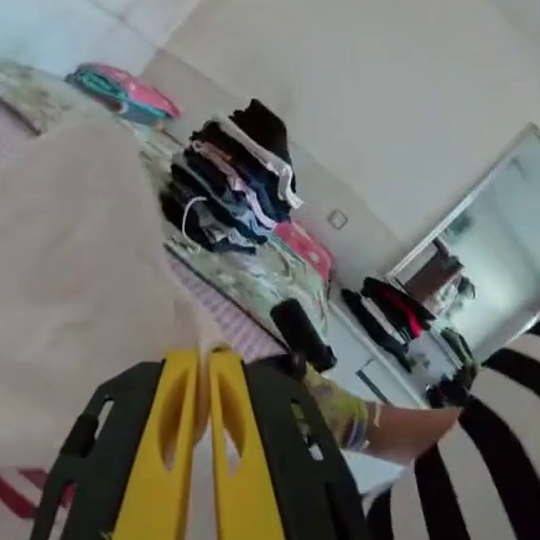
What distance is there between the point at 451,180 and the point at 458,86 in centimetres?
51.3

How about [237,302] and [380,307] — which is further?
[380,307]

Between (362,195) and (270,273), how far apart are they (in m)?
0.991

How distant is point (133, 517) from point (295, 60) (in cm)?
205.8

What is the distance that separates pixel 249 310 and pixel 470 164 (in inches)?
61.71

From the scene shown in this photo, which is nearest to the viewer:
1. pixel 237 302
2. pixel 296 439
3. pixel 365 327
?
pixel 296 439

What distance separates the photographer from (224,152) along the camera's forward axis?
2.813 ft

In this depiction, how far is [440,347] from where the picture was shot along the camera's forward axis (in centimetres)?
190.5

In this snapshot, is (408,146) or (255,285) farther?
(408,146)

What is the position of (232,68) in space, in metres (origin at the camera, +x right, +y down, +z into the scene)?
(-0.168, -1.113, 1.788)

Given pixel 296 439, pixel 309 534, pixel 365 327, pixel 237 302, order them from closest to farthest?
1. pixel 309 534
2. pixel 296 439
3. pixel 237 302
4. pixel 365 327

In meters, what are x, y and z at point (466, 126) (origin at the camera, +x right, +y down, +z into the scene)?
(1.036, -0.790, 1.665)

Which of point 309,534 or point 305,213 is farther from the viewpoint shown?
point 305,213

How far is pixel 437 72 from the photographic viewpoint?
5.345ft

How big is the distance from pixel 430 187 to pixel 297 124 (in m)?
0.754

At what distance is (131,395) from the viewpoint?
8.7cm

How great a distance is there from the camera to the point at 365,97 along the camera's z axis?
1.724 m

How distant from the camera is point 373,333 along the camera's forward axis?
151.4 centimetres

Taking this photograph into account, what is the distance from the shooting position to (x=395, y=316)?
1.529 m

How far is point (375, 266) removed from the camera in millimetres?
1921

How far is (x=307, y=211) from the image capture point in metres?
1.911

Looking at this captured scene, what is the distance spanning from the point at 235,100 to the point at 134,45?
663 mm

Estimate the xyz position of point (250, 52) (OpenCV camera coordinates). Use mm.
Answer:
(-64, -1193, 1757)
